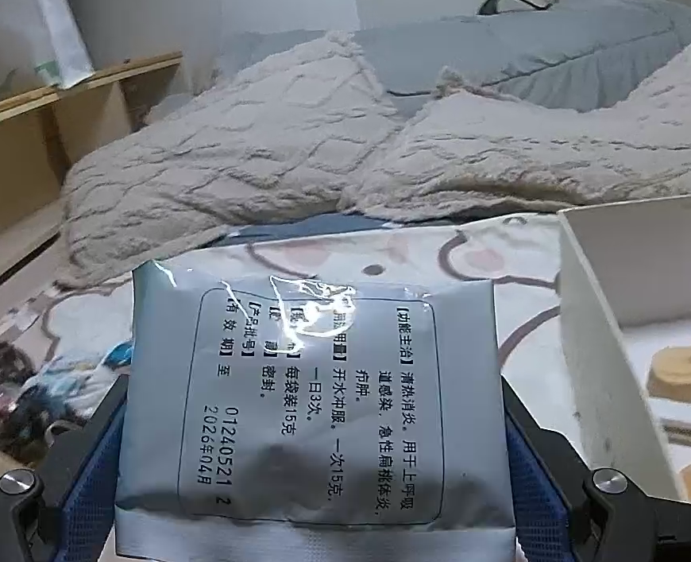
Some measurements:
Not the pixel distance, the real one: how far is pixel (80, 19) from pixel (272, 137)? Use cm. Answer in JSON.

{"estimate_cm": 110.4}

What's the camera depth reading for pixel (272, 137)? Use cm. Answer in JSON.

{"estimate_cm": 81.2}

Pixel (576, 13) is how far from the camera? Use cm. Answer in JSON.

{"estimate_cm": 84.8}

